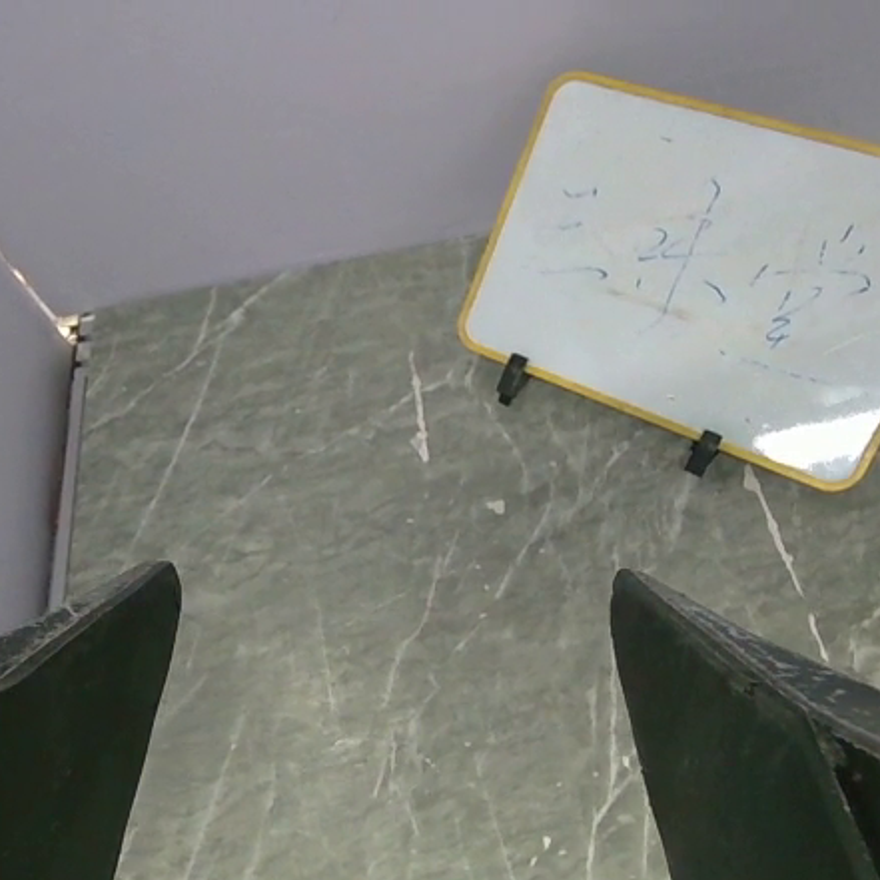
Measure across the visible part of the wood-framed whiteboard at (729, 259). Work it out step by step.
Real size ≈ 21.4 cm
Edges: (664, 428), (783, 122)
Size in the image = √((783 − 664)² + (428 − 122)²) = 328 px
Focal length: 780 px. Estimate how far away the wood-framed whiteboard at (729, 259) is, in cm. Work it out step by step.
Distance = focal length × real size ÷ size in the image = 780 × 21.4 ÷ 328 = 50.9 cm
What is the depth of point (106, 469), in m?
0.62
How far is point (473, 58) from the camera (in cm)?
55.3
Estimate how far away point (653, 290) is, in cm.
54.5
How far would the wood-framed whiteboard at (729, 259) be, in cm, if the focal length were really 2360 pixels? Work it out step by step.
Distance = focal length × real size ÷ size in the image = 2360 × 21.4 ÷ 328 = 154.0 cm
